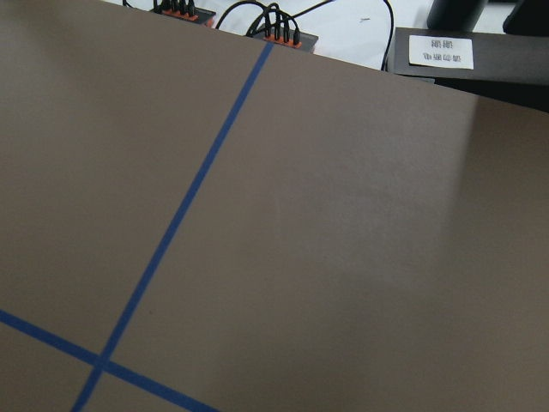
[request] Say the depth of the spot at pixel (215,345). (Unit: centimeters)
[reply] 36.2 centimeters.
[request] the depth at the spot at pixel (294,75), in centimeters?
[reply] Roughly 47.1 centimeters.
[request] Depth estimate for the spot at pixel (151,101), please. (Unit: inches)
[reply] Depth: 18.5 inches.
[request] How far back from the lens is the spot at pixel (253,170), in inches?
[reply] Looks like 16.8 inches.
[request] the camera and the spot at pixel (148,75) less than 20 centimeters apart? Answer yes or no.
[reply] no
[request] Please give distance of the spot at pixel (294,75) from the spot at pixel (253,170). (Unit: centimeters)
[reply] Straight line: 13.3 centimeters.
